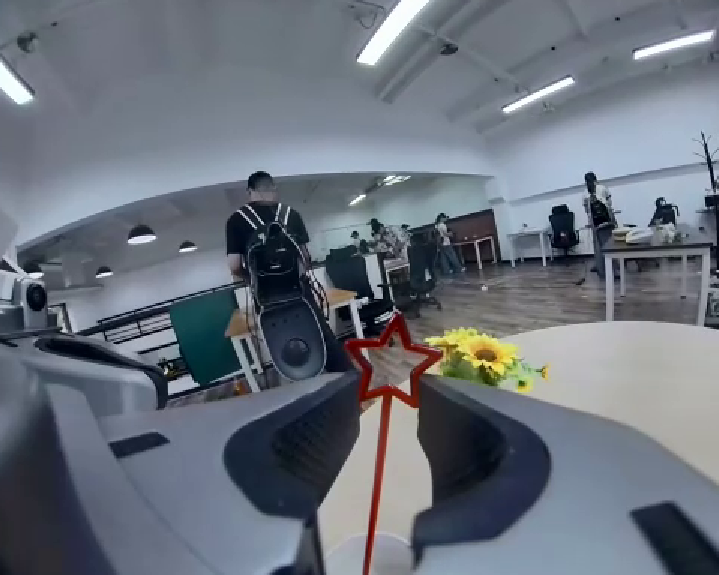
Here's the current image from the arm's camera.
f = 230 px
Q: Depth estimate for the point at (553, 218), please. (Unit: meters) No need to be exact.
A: 3.07 meters
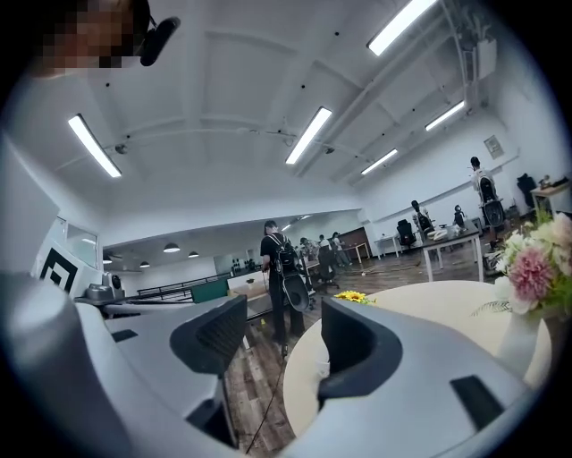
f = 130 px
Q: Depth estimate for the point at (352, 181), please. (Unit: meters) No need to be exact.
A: 4.52 meters
